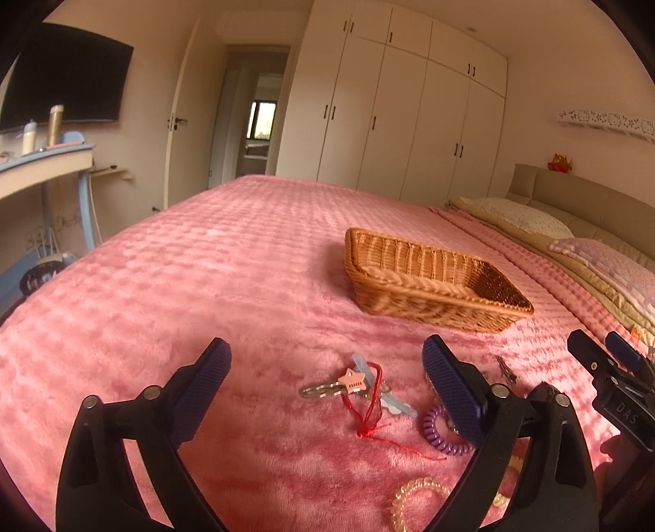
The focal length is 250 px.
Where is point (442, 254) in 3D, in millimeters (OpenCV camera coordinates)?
(210, -29, 427)

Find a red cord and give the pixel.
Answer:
(373, 406)

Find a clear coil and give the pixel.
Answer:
(413, 497)

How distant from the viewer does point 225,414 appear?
14.7 centimetres

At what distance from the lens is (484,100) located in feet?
5.632

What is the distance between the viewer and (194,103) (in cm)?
179.3

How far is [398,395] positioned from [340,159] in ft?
6.890

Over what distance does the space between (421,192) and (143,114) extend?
2.474 m

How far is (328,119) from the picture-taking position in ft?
6.049

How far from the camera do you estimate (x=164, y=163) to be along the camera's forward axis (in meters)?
1.710

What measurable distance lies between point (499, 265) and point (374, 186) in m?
1.633

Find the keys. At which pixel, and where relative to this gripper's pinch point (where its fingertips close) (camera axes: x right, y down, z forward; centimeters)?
[347,382], offset (1.7, 5.6, 6.0)

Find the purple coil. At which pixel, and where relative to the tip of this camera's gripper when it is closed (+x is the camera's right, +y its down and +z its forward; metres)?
(439, 429), offset (0.094, 0.097, 0.033)

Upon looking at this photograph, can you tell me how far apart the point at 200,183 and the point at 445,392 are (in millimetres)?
3127

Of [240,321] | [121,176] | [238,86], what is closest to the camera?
[240,321]

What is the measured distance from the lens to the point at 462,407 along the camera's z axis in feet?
0.230

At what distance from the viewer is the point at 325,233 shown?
55.2 centimetres

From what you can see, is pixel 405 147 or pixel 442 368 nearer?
pixel 442 368

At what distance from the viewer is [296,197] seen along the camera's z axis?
88.8 centimetres

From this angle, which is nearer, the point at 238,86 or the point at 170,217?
the point at 170,217

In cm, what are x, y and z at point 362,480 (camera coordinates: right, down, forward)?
(2.3, 13.6, 12.0)
